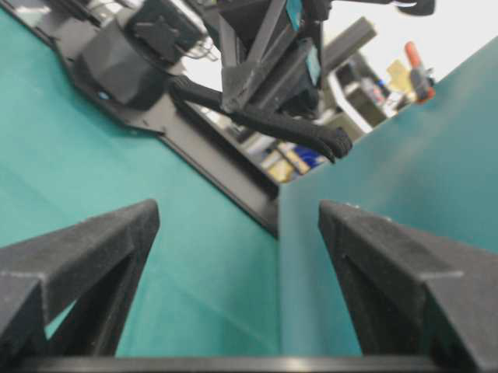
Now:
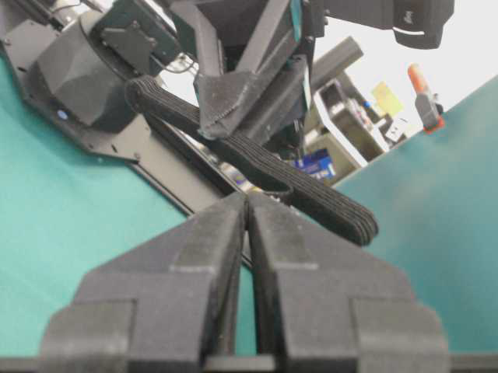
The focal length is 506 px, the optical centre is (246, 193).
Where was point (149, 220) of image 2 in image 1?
[176, 182]
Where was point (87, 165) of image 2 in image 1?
[124, 136]
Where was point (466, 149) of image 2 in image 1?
[450, 116]
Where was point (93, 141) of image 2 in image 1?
[129, 117]
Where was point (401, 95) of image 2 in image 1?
hidden
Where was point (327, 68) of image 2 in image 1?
[342, 49]
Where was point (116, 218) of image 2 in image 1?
[150, 180]
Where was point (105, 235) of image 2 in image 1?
[142, 192]
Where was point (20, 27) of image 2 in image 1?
[66, 25]
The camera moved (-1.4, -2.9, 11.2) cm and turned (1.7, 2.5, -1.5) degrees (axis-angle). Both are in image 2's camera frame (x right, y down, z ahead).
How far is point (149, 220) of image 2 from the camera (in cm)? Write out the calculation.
In image 1: (176, 182)
Lens distortion: small
With the camera's turn undone = (176, 182) rotated by (-1.7, -2.5, 1.5) degrees = (153, 195)
Shift in y = 195 − 220 = -25 px
Pixels from centre = 195 − 193 = 2 px
Depth = (focal length × move down − pixels from centre × move ahead) ÷ shift = (506 × (-2.9) − 2 × 11.2) ÷ (-25) = (-1467.4 − 22.4) ÷ (-25) = -1489.8 ÷ (-25) = 59.6 cm
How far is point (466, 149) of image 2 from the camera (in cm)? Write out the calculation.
In image 1: (450, 116)
Lens distortion: small
With the camera's turn undone = (450, 116) rotated by (-1.7, -2.5, 1.5) degrees = (426, 137)
Shift in x = 426 − 466 = -40 px
Pixels from centre = 426 − 246 = 180 px
Depth = (focal length × move right − pixels from centre × move ahead) ÷ shift = (506 × (-1.4) − 180 × 11.2) ÷ (-40) = (-708.4 − 2016) ÷ (-40) = -2724.4 ÷ (-40) = 68.1 cm
